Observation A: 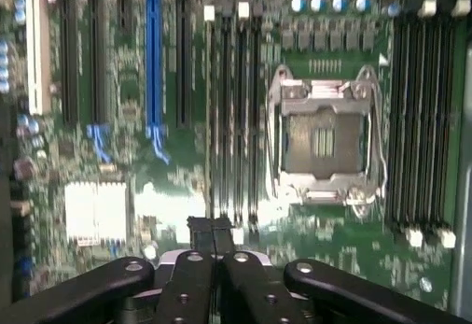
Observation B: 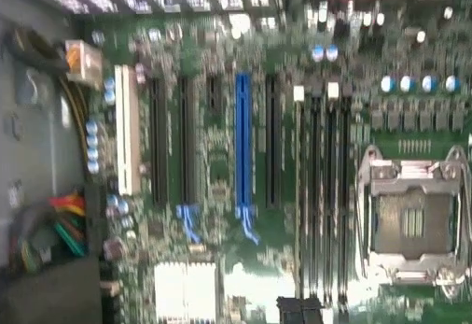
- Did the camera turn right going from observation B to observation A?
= yes
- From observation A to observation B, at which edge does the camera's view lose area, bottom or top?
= bottom
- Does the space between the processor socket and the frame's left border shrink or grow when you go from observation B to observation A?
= shrink
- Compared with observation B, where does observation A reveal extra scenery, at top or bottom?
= bottom
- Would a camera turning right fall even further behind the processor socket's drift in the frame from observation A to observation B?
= no
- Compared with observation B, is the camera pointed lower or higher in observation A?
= lower
